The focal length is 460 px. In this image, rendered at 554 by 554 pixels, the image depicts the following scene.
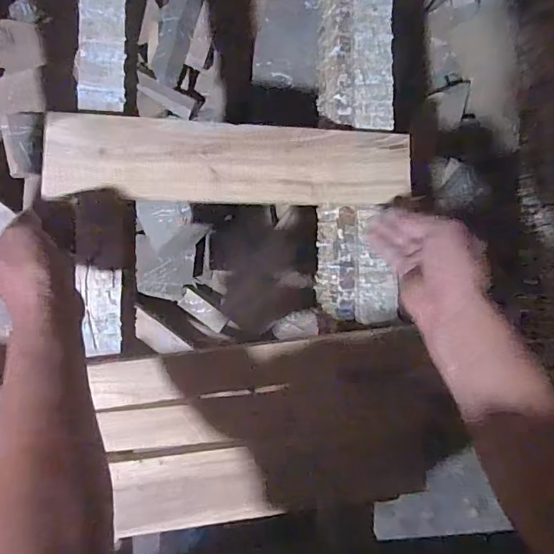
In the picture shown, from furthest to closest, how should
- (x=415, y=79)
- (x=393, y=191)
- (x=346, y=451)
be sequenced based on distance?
1. (x=415, y=79)
2. (x=346, y=451)
3. (x=393, y=191)

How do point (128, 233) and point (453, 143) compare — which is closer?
point (128, 233)

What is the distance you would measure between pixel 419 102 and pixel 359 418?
78.6 cm

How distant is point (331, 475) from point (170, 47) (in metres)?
0.899

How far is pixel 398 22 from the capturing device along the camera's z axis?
101.1 centimetres

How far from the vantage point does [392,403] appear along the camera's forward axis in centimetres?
63.1

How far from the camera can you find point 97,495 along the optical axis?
12.43 inches

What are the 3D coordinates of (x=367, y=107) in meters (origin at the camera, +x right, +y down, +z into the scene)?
(0.112, -0.211, 0.565)

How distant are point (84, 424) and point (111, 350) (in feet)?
0.621

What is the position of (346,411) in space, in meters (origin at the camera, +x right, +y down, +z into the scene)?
(0.092, 0.180, 0.637)

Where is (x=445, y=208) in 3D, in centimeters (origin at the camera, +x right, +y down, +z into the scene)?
(42.0, -17.4, 117.4)

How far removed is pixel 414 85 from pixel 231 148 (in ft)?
2.426

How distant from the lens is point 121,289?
516mm

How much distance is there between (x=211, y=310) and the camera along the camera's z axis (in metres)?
1.160

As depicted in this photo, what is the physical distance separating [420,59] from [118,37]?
2.540ft

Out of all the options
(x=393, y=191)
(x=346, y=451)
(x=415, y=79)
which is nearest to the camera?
(x=393, y=191)

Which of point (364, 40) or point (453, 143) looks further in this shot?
point (453, 143)

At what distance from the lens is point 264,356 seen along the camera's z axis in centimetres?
52.5

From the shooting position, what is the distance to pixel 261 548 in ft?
1.873

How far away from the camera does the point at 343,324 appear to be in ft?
1.959

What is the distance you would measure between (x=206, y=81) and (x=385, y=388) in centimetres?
81.2

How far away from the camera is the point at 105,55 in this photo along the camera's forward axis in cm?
49.5
